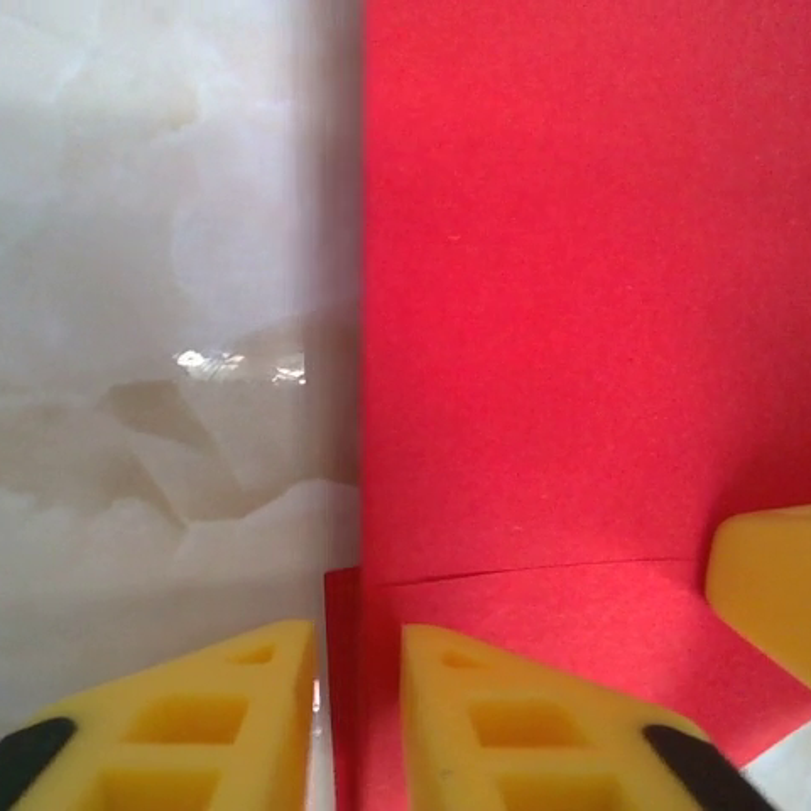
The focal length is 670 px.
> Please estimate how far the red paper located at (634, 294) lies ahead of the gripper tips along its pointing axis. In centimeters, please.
3.4 cm.
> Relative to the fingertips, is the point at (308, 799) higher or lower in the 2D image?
Lower.
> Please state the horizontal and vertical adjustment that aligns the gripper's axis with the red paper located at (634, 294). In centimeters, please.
Right 4.3 cm, up 4.2 cm.
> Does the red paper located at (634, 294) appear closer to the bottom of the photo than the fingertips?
No.
